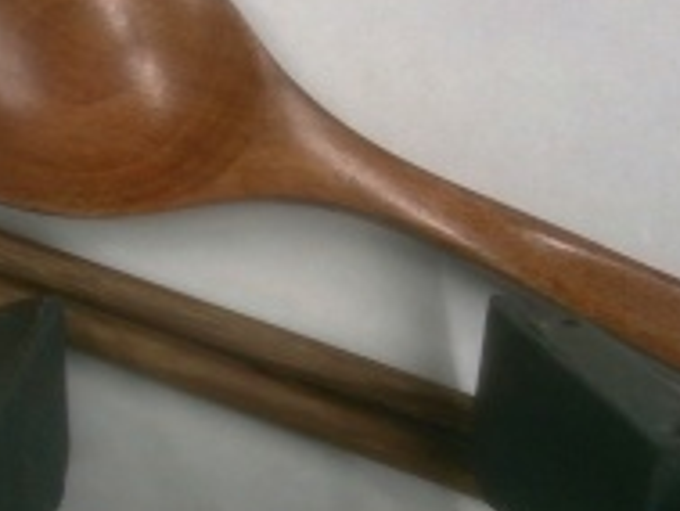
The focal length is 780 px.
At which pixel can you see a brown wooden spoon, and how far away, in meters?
(52, 44), 0.090 meters

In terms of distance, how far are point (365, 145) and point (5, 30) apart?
4.8 centimetres

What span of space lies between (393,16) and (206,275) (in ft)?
0.157

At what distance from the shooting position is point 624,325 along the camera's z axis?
117 mm

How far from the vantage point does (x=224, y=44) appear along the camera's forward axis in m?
0.099

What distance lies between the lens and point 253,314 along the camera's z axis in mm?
110

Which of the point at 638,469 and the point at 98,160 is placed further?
the point at 98,160

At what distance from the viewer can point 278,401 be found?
0.105m

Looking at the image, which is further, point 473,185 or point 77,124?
point 473,185

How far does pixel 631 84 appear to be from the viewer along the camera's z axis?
13.0 centimetres

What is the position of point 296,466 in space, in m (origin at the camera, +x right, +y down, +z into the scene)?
(-0.006, 0.030, 0.110)

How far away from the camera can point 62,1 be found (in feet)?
0.297

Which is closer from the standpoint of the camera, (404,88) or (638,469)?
(638,469)

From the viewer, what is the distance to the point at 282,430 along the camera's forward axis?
0.360 feet

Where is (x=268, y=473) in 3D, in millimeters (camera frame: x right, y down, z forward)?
(-10, 31, 109)

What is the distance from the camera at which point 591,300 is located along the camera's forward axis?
116 mm

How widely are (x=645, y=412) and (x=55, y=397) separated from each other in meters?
0.058

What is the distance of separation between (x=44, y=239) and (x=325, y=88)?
0.046 m
